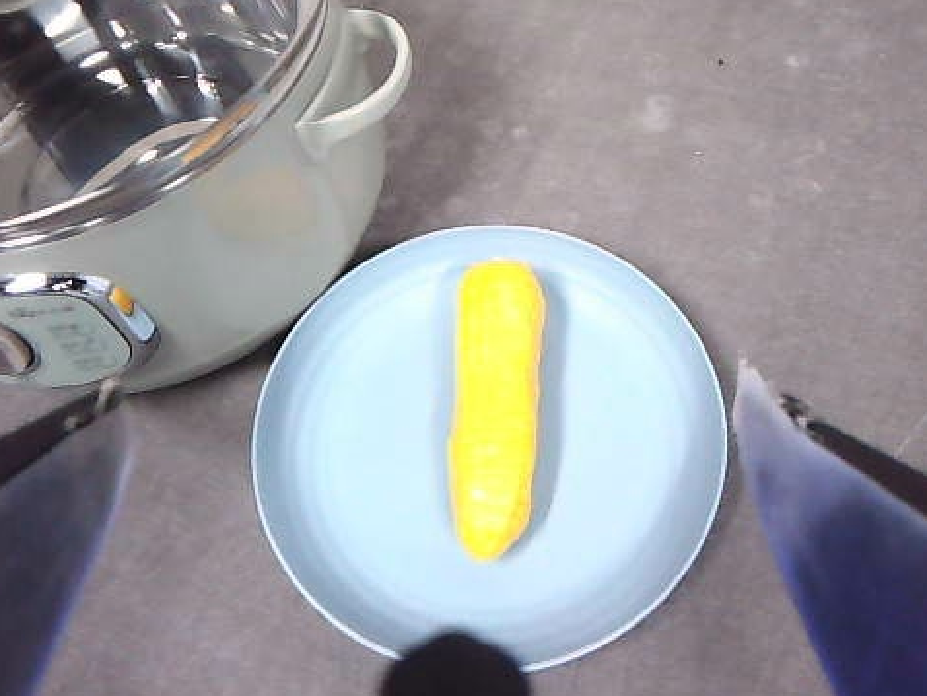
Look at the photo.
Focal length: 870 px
how long the corn near [496, 399] in real life
[millimetres]
Somewhere around 128 mm.
Determine whether the corn near [496, 399] is wider than 20 mm. True or false?
True.
Check whether the width of the plate near [366, 455] is under 100 mm. True or false?
False.
From the camera, how far is the corn near [496, 399], in millimetres?
360 mm, roughly.
Which sits in front relative to the camera, the lid near [96, 67] or the plate near [366, 455]?
The plate is nearer.
